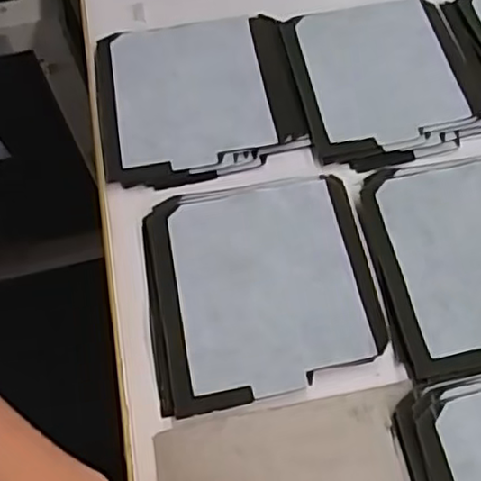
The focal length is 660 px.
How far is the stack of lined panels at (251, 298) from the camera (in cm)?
40.8
